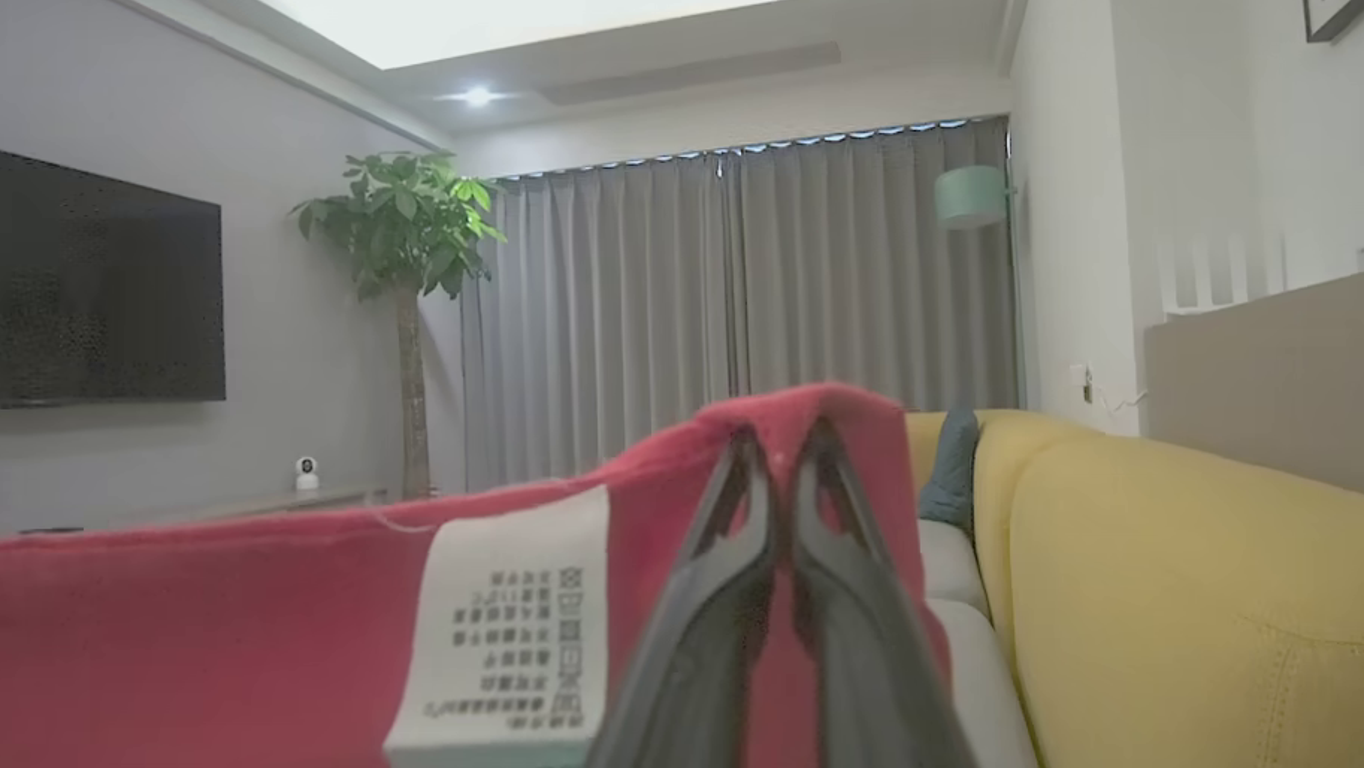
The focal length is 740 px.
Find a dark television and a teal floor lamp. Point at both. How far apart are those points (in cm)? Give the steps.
Dark television: pixel (17, 266), depth ≈ 201.7 cm
Teal floor lamp: pixel (971, 194), depth ≈ 307.7 cm
Gap across the image ≈ 302.4 cm
Depth gap = 307.7 − 201.7 = 106.0 cm
Distance = √(gap across the image² + depth gap²) = √(302.4² + 106.0²) = 320.4 cm
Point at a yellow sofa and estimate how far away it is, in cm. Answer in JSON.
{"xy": [1315, 655], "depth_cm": 38.6}
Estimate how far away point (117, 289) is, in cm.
229.9
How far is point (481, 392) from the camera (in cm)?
420.0
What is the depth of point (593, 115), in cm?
405.4
